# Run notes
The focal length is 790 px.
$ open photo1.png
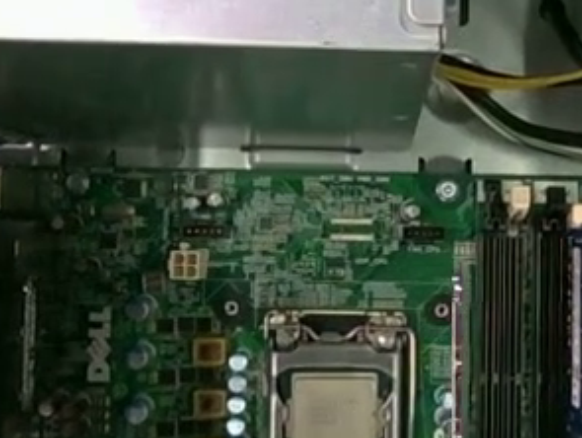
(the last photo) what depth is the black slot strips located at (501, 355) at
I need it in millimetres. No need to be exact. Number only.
270

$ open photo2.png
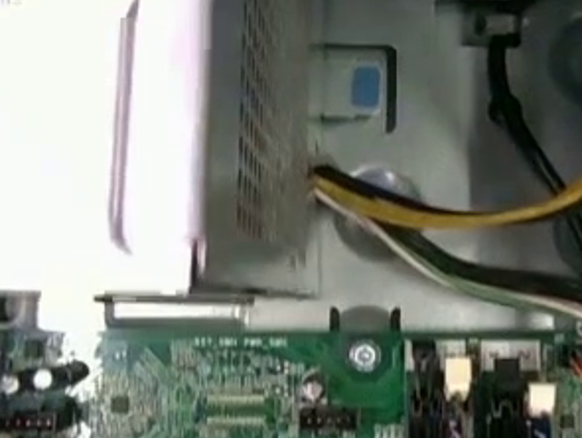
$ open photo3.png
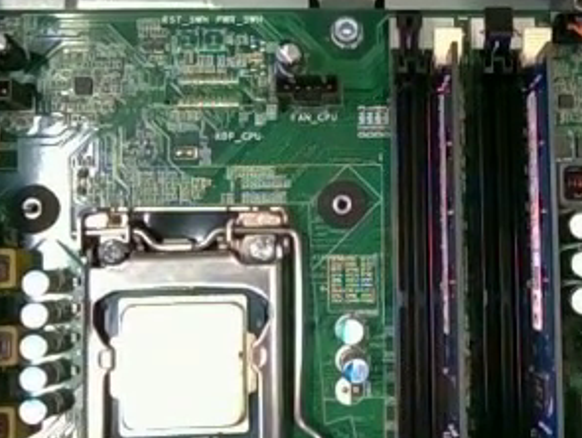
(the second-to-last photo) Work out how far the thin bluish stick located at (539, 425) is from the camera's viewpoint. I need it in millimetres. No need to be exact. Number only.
190

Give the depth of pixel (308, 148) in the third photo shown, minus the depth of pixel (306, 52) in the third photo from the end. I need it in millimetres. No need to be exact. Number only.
50

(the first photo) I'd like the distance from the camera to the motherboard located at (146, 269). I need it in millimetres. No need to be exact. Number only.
291

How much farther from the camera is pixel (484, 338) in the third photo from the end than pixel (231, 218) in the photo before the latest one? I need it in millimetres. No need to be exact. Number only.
179

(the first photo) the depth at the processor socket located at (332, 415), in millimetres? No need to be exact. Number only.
275

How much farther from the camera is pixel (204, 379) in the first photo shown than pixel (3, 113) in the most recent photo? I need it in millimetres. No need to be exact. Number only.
81

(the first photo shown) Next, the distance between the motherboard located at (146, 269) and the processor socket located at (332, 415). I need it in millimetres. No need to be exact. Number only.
84

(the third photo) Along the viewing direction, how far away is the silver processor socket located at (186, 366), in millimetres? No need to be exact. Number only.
190

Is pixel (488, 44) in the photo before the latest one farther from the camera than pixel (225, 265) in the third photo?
Yep.

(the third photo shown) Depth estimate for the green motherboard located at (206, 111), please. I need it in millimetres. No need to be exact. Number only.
200

